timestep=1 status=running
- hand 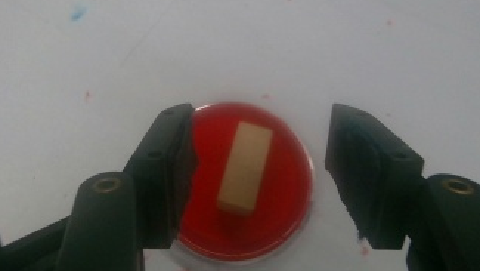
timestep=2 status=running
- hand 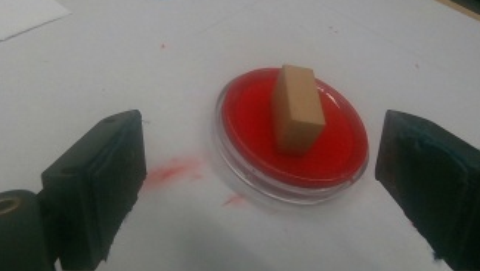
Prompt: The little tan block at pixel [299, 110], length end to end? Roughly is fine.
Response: I make the little tan block at pixel [299, 110] about 41 mm.

